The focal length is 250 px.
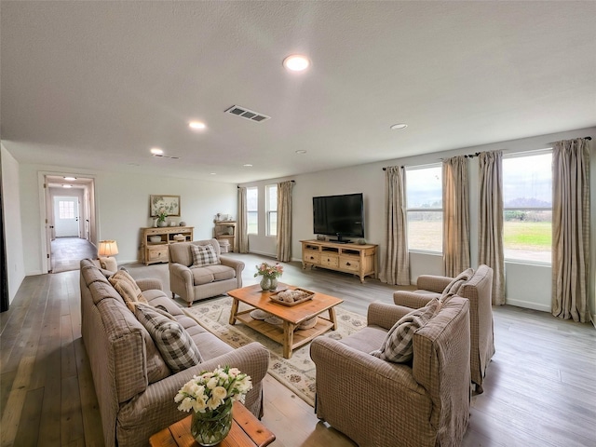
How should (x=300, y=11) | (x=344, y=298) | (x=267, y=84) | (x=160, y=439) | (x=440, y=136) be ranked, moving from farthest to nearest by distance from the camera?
(x=344, y=298) > (x=440, y=136) > (x=267, y=84) > (x=300, y=11) > (x=160, y=439)

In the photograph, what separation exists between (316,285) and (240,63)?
12.7 feet

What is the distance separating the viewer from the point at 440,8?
1.28 m

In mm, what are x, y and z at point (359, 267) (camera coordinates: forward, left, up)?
(4969, -1210, -864)

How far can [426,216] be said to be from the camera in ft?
15.4

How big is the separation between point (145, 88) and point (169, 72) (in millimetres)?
406

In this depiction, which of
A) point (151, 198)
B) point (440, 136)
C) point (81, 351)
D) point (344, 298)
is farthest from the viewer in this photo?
point (151, 198)

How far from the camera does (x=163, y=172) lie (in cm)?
659

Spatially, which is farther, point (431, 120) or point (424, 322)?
point (431, 120)

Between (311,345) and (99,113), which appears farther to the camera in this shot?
(99,113)

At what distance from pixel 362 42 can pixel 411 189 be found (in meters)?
3.81

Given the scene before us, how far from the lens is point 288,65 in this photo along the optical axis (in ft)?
5.76

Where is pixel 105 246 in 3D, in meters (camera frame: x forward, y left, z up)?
(3.70, 2.80, -0.33)

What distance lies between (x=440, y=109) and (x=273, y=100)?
166 cm

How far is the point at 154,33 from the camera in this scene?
4.71ft

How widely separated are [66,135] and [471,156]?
19.0 feet

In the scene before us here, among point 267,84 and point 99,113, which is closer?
point 267,84

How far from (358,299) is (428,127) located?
264 centimetres

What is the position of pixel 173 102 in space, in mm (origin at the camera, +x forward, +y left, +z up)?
(2342, 1145, 1111)

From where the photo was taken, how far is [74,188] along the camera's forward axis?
12.2m

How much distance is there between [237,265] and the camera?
4.27 metres

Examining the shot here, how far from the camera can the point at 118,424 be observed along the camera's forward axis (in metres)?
1.11

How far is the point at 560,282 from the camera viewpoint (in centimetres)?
331
